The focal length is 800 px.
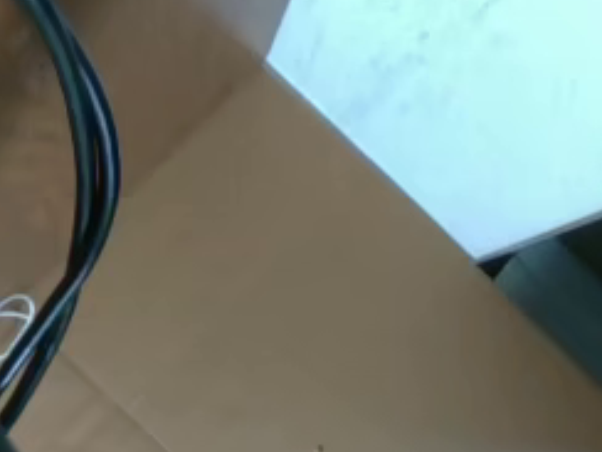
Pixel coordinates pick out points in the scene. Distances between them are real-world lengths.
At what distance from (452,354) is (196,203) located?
355mm

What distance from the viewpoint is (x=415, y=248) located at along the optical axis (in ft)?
3.22

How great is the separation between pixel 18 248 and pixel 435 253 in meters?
0.50

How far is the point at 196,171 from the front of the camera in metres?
0.94

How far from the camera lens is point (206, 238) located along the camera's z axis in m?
0.93

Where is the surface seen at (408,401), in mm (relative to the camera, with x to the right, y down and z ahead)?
(126, 208, 941)

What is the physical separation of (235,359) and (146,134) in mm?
282

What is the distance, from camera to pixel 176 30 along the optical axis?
60.9 centimetres

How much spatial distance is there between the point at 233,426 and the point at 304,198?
0.918 ft

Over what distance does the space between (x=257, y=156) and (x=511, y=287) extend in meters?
0.36

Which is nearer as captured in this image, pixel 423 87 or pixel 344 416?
pixel 423 87

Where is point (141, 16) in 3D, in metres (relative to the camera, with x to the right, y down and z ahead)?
(-0.103, -0.134, 0.525)

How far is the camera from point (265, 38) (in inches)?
35.57

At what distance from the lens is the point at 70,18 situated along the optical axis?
0.43 m

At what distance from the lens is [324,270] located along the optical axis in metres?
0.95

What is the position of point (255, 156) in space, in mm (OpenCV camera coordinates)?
(-56, -81, 964)

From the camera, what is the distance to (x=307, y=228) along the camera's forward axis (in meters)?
0.96

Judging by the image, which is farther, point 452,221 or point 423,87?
point 452,221

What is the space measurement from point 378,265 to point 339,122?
0.591 feet

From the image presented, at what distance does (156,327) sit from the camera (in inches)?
35.30
